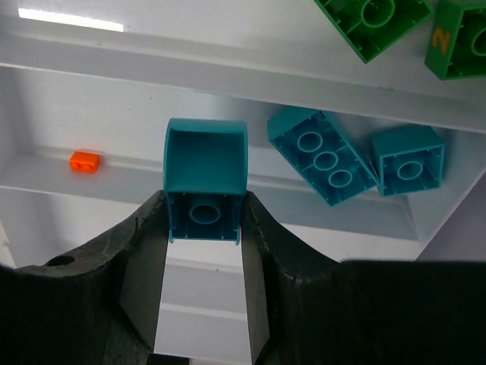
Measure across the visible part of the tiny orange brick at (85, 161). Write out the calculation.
Actual size ≈ 1.8 cm
Endpoints: (70, 160), (99, 163)
Size in the image = √((99 - 70)² + (163 - 160)²) = 29 px
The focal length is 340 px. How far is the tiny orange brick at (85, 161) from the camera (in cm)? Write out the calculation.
Distance from the camera = focal length · actual size / size in the image = 340 · 1.8 / 29 = 21.1 cm
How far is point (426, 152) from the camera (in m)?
0.182
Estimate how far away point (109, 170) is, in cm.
22.2
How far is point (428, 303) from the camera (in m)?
0.031
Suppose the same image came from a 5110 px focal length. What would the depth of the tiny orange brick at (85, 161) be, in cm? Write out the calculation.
Distance from the camera = focal length · actual size / size in the image = 5110 · 1.8 / 29 = 317.2 cm
